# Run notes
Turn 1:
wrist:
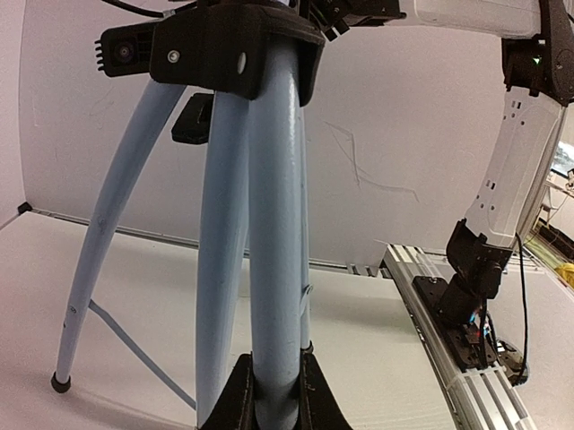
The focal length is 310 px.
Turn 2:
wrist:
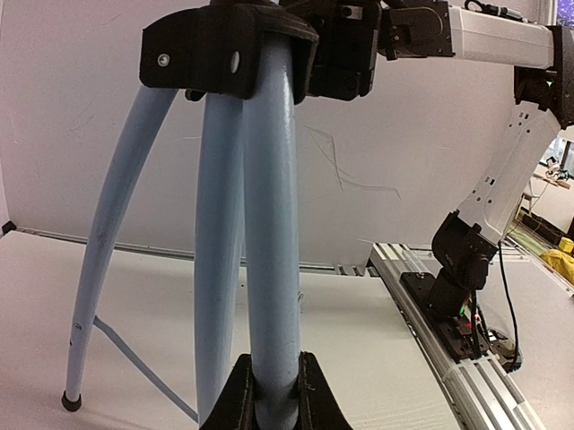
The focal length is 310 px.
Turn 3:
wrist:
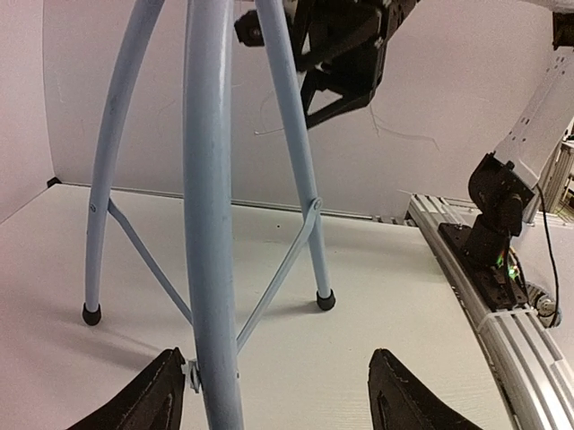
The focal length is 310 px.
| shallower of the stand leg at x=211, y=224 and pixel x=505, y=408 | The stand leg at x=211, y=224 |
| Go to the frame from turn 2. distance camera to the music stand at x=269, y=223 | 72 millimetres |
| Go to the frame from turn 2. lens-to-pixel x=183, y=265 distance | 462 millimetres |
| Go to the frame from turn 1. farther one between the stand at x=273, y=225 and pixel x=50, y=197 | Pixel x=50, y=197 |
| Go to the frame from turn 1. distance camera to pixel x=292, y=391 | 71 millimetres |
